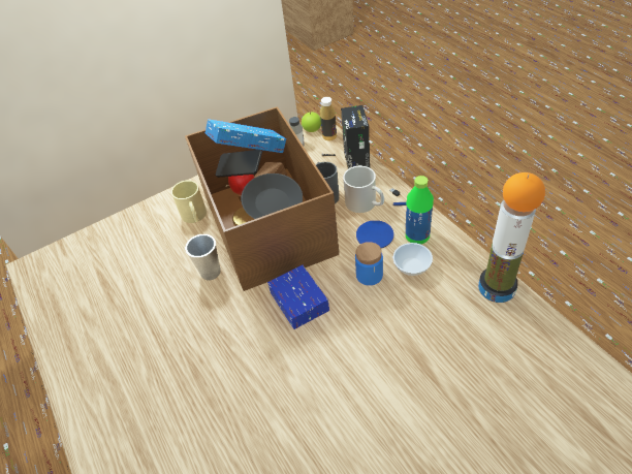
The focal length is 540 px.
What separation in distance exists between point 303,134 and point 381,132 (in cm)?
109.2

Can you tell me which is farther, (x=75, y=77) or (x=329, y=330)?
(x=75, y=77)

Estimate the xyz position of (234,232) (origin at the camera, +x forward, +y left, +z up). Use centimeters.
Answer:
(119.0, 17.8, 0.9)

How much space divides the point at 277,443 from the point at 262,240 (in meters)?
0.436

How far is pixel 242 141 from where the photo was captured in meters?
1.344

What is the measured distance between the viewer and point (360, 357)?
1.190 m

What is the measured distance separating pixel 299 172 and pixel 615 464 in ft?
3.159

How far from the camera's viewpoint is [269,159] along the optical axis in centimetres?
157.6

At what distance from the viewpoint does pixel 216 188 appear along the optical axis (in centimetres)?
157.3

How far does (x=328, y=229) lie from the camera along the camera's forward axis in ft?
4.284

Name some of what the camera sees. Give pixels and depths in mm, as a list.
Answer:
- cup (208,261): 1311 mm
- bottle (327,120): 1640 mm
- bowl (412,258): 1353 mm
- box (245,136): 1342 mm

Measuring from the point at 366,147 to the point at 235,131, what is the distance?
388 millimetres

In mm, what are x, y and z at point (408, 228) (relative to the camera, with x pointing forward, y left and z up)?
(1364, -233, 21)

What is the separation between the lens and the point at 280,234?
125.2 cm

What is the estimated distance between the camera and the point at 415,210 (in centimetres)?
129.7

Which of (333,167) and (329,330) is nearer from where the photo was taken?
(329,330)

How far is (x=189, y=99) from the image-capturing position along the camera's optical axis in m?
1.732

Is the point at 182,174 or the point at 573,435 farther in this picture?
the point at 182,174
